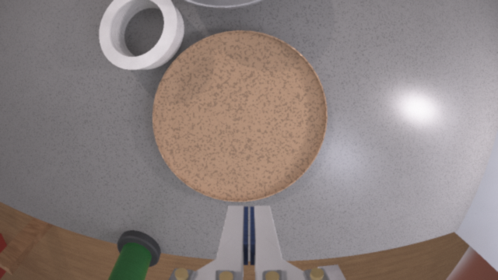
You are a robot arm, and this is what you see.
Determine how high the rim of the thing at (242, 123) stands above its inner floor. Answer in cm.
1.3
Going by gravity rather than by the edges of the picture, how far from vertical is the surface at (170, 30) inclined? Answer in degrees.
89
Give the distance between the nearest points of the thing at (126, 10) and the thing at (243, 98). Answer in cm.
0.9
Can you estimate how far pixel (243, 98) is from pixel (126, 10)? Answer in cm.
20.7
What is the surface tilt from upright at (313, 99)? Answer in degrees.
72
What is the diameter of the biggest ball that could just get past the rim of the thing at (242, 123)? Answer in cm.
24.9
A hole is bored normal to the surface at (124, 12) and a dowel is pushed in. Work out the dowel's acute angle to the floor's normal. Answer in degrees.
90
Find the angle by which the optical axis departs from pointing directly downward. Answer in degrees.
18
